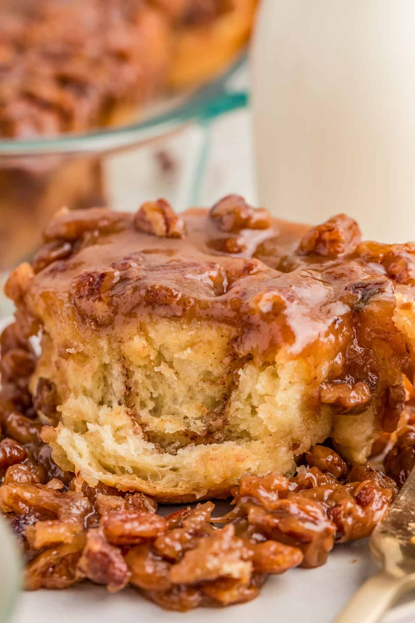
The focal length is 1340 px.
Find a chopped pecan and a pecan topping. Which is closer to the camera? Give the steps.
Chopped pecan: pixel (297, 526), depth ≈ 27.2 cm
Pecan topping: pixel (83, 224), depth ≈ 33.4 cm
Depths: 27.2 < 33.4
Closer to the camera: chopped pecan
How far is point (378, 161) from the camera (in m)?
0.41
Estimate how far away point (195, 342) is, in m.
0.30
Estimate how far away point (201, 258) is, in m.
0.31
